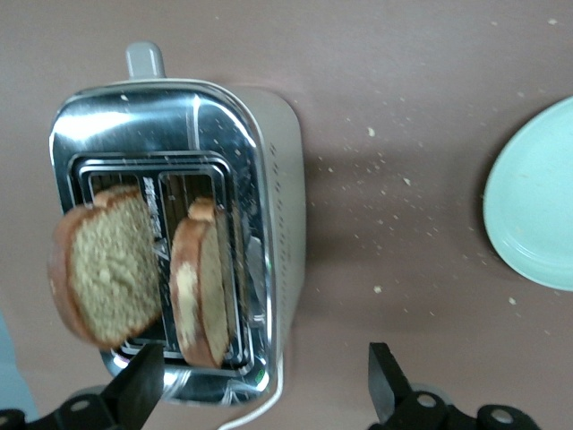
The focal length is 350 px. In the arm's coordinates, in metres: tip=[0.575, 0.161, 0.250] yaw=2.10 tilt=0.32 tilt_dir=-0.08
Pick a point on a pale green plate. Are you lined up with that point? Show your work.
Pale green plate: pixel (536, 198)
Where the gripper would land: (320, 200)
Offset right in the image ≈ 0.219 m
Offset up in the image ≈ 0.012 m
Image right, in the arm's axes = (cos(yaw), sin(yaw)) = (cos(2.10), sin(2.10)) = (-0.505, 0.863)
Image up, in the arm's axes = (-sin(yaw), cos(yaw)) = (-0.863, -0.505)
Move = offset right * image right + offset up * image up = 0.219 * (-0.505, 0.863) + 0.012 * (-0.863, -0.505) = (-0.121, 0.183) m
Target = tip + move = (0.575, 0.161) + (-0.121, 0.183) = (0.454, 0.344) m
Distance to move = sqrt((-0.121)^2 + 0.183^2) = 0.219 m
Lined up (within 0.02 m)? 0.219 >= 0.02, so no
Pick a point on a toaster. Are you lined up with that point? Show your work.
Toaster: pixel (277, 179)
Where the gripper would land: (320, 200)
Offset right in the image ≈ -0.017 m
Offset up in the image ≈ 0.056 m
Image right, in the arm's axes = (cos(yaw), sin(yaw)) = (cos(2.10), sin(2.10)) = (-0.505, 0.863)
Image up, in the arm's axes = (-sin(yaw), cos(yaw)) = (-0.863, -0.505)
Move = offset right * image right + offset up * image up = -0.017 * (-0.505, 0.863) + 0.056 * (-0.863, -0.505) = (-0.040, -0.043) m
Target = tip + move = (0.575, 0.161) + (-0.040, -0.043) = (0.535, 0.118) m
Distance to move = sqrt((-0.040)^2 + (-0.043)^2) = 0.059 m
Lined up (within 0.02 m)? 0.059 >= 0.02, so no
